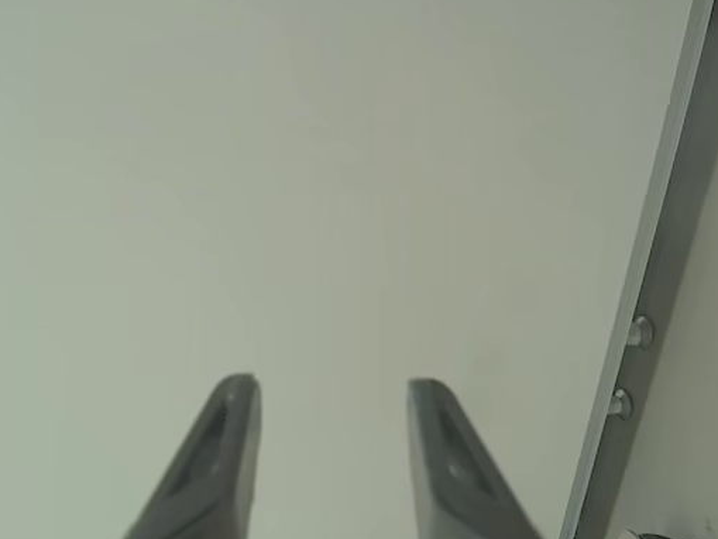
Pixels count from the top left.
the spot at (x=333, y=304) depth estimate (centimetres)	70.7
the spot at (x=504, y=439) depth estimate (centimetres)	81.2
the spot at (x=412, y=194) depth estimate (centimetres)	67.8
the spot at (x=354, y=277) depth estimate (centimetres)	70.0
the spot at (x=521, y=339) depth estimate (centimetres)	76.4
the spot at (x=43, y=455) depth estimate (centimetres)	71.0
